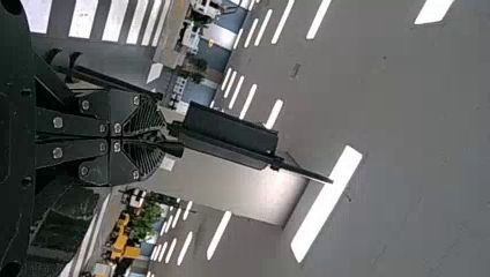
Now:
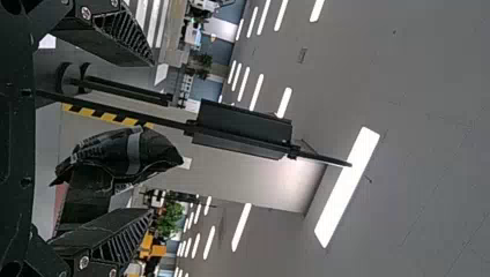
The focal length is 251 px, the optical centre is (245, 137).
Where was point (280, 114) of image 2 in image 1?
[268, 125]
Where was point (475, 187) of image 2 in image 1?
[447, 214]
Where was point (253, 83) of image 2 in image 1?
[246, 92]
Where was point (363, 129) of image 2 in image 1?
[347, 148]
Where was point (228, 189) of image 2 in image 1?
[208, 195]
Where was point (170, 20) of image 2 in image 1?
[169, 21]
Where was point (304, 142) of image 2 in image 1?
[289, 155]
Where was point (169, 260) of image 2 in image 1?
[141, 263]
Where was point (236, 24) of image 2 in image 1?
[235, 33]
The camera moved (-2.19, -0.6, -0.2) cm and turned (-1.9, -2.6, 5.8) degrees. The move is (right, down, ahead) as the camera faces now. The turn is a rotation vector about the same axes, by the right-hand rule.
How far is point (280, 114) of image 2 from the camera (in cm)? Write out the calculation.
In image 1: (268, 125)
Lens distortion: small
Without the rotation = (268, 125) rotated by (1.9, 2.6, -5.8) degrees = (278, 114)
Shift in x = 278 - 280 = -2 px, too small to triangulate
Depth by eye ≈ 448.9 cm
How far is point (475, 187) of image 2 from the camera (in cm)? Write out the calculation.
In image 1: (447, 214)
Lens distortion: small
Without the rotation = (447, 214) rotated by (1.9, 2.6, -5.8) degrees = (471, 186)
Shift in x = 471 - 475 = -4 px, too small to triangulate
Depth by eye ≈ 135.7 cm
